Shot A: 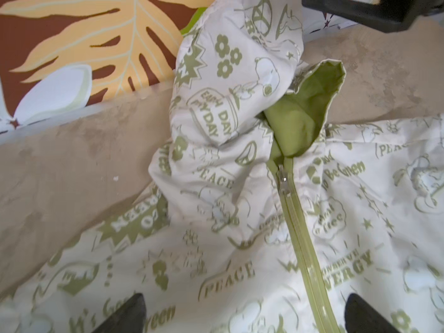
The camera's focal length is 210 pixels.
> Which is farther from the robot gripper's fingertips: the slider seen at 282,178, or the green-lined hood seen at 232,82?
The green-lined hood.
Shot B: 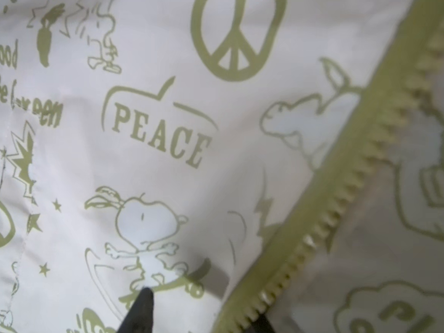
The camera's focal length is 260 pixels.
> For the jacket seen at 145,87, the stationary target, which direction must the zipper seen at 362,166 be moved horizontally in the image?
Left.
